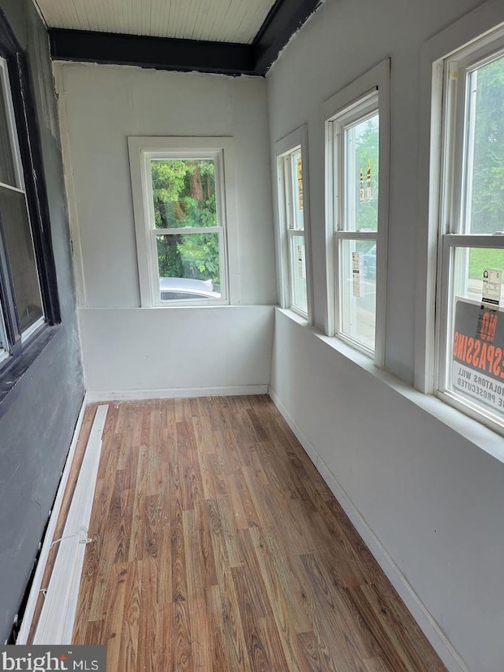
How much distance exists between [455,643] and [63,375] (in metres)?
2.64

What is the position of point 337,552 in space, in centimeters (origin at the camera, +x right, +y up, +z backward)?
(41, -104, -223)

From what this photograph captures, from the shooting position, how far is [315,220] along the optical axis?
294cm

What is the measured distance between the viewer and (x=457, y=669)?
157 cm

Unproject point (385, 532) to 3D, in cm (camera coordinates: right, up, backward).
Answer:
(60, -89, -209)

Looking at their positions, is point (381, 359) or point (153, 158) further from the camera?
point (153, 158)

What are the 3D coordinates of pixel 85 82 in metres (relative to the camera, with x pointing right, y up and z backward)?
(-1.34, 2.04, -3.71)

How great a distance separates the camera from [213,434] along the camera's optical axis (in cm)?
358

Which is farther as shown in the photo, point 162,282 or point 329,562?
point 162,282

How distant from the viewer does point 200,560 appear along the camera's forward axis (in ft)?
7.28

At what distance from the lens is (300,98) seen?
120 inches

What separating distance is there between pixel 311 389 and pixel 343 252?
97 cm

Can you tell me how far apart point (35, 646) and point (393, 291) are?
77.5 inches

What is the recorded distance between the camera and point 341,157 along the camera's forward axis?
2597 mm

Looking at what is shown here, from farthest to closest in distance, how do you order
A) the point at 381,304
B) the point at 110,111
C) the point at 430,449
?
the point at 110,111
the point at 381,304
the point at 430,449

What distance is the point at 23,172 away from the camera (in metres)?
2.76

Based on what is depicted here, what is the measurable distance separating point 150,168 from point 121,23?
1043mm

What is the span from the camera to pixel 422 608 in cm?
178

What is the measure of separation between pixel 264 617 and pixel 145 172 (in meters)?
3.44

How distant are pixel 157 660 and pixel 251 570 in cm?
57

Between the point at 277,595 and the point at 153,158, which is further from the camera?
the point at 153,158

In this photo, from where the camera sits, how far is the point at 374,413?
2.16m

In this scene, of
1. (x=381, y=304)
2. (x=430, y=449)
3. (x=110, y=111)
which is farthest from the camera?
(x=110, y=111)
